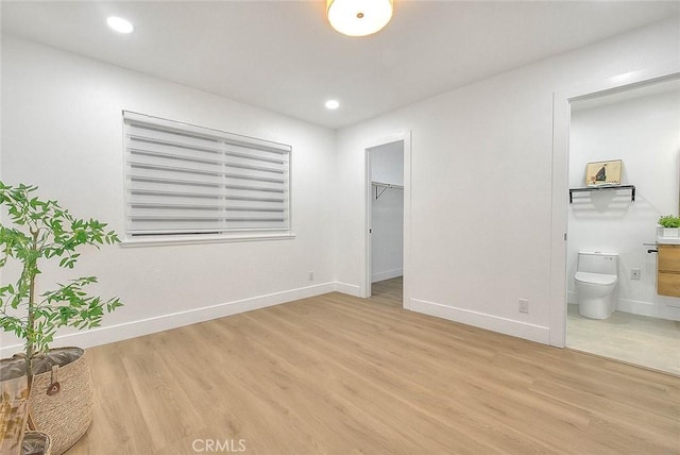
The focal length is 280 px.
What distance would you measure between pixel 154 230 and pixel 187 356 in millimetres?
1327

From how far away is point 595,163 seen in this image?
11.7 ft

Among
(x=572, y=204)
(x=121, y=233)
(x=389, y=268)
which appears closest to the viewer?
(x=121, y=233)

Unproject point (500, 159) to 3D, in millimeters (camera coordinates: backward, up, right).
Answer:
(-2793, 671, 1600)

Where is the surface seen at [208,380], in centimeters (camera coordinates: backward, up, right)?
(-199, -108, -93)

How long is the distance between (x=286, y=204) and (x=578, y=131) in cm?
403

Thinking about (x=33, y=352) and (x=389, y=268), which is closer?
(x=33, y=352)

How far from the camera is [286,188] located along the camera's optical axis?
3.96 metres

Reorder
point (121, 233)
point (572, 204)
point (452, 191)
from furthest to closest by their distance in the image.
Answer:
1. point (572, 204)
2. point (452, 191)
3. point (121, 233)

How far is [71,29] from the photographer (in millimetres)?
2146

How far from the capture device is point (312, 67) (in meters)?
2.67

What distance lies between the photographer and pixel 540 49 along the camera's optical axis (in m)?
2.38

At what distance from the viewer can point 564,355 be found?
90.6 inches

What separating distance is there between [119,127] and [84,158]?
423 millimetres

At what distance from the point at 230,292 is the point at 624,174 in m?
4.94

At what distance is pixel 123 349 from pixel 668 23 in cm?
496

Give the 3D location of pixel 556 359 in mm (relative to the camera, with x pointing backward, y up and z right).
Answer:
(-2234, -1052, 1719)

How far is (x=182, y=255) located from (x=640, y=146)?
535 cm

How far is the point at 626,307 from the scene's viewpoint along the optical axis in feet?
10.9

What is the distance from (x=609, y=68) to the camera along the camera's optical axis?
7.31 feet

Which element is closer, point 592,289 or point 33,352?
point 33,352

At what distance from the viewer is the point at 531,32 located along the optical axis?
2158 mm

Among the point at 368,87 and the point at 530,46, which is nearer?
the point at 530,46
